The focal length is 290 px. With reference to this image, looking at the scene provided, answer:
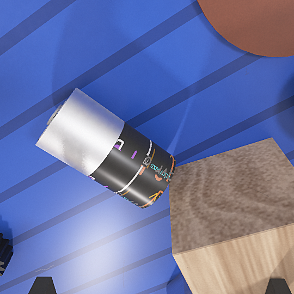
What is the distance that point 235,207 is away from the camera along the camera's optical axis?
0.125 metres

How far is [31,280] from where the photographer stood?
22.8cm

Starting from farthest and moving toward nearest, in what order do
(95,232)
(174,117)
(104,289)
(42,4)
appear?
(104,289)
(95,232)
(174,117)
(42,4)

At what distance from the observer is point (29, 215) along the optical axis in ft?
0.635

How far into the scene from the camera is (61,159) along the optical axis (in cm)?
13.6

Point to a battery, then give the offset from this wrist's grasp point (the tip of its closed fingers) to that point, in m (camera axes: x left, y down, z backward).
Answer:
[107,150], offset (0.024, -0.063, -0.001)

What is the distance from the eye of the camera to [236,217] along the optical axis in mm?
121

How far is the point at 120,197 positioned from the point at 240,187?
0.261 ft

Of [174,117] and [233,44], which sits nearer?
[233,44]

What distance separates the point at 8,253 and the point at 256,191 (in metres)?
0.171

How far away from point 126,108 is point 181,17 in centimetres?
5.2

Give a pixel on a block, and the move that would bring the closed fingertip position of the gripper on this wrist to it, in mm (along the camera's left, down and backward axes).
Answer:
(249,224), offset (-35, -33, 14)

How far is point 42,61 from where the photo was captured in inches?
5.60

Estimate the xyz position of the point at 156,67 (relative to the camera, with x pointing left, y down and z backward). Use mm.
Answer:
(-5, -39, -141)

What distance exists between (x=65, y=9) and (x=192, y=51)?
0.198 feet

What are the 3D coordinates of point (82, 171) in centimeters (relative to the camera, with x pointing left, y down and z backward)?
(3.0, 1.2, -13.8)

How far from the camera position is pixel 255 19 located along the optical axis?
0.125 m

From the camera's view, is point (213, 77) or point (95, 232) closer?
point (213, 77)

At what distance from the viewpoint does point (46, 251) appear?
21.1 cm
